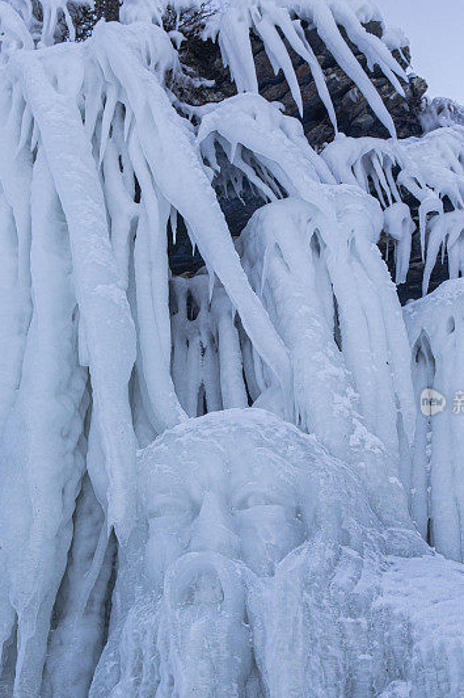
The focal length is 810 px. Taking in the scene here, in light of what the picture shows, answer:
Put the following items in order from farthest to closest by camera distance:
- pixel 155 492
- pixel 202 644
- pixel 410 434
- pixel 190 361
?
1. pixel 190 361
2. pixel 410 434
3. pixel 155 492
4. pixel 202 644

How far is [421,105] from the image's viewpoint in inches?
350

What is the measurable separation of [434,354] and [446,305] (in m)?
0.41

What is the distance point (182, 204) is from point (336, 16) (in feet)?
10.8

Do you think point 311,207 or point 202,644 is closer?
point 202,644

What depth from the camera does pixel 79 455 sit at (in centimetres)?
508

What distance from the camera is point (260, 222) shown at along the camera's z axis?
6.72 metres

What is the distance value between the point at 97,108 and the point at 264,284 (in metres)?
1.82

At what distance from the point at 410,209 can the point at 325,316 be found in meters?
2.51

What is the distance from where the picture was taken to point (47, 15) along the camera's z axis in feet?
25.1

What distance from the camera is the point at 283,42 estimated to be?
7.89 m

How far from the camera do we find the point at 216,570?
400cm

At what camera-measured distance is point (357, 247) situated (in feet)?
21.1

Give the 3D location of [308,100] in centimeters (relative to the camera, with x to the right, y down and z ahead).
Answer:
(75, -239, 792)

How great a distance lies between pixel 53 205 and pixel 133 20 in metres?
2.54

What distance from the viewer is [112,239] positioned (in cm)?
588

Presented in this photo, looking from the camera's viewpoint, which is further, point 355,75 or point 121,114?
point 355,75

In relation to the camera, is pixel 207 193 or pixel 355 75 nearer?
pixel 207 193

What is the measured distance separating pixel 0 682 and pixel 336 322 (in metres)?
3.67

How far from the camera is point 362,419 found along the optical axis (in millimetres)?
5366

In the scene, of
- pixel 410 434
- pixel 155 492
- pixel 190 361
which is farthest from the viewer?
pixel 190 361

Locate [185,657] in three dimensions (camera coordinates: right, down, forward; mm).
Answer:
(-219, 1448, 3719)

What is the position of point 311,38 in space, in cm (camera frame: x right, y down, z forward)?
(77, -298, 797)
